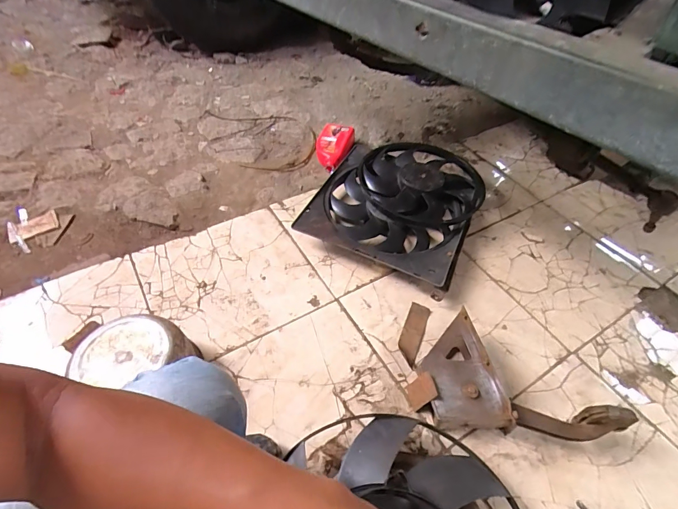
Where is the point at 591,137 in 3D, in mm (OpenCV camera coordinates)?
(358, -166, 523)

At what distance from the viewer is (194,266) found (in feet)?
3.05

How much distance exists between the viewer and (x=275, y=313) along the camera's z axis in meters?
0.88

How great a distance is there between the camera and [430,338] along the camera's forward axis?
0.85m

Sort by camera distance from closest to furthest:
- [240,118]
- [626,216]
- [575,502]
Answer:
[575,502], [626,216], [240,118]

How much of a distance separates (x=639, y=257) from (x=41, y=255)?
1541 millimetres

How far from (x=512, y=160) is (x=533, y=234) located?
33.8 centimetres

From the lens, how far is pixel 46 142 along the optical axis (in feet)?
3.66

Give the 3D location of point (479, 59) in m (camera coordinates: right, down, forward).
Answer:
(0.223, -0.309, 0.585)

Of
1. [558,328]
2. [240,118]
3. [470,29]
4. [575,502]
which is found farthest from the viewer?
[240,118]

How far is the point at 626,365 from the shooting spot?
2.716 feet

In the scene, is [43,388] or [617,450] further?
[617,450]

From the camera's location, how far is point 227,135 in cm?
125.4

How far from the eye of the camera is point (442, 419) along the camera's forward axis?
0.70 metres

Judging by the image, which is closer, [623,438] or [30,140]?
[623,438]

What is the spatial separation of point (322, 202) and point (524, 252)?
1.894 ft

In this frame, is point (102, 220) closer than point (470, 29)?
No

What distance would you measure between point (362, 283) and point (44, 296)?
728 mm

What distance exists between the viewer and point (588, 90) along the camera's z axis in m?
0.49

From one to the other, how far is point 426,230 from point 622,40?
0.59m

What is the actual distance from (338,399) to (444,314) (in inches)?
13.05

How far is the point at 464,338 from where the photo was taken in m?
0.78

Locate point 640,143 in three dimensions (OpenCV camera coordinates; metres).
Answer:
(0.391, -0.144, 0.479)
